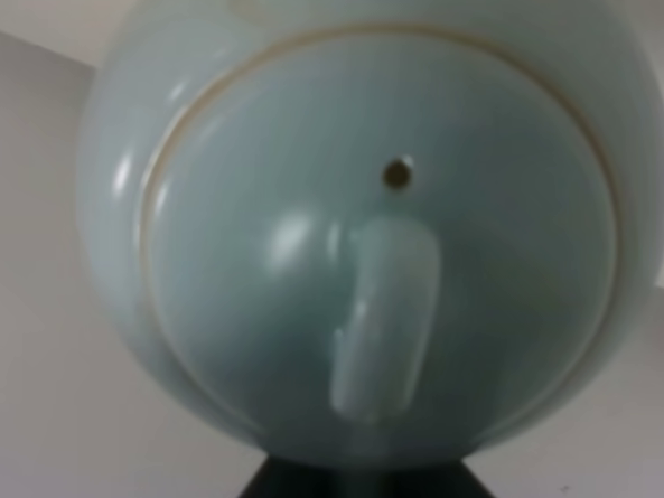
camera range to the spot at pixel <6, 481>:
0.421 meters
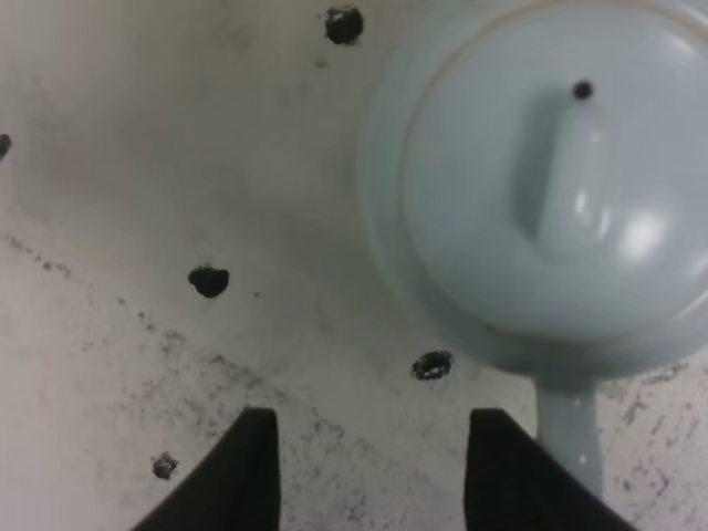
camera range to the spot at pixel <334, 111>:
0.173 meters
